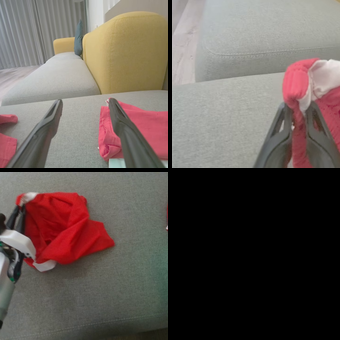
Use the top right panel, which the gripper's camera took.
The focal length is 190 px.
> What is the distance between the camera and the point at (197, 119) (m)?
0.253
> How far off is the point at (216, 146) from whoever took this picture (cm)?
21.4
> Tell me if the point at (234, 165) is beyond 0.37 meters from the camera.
No.
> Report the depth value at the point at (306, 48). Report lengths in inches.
18.9
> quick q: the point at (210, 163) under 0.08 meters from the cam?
No.
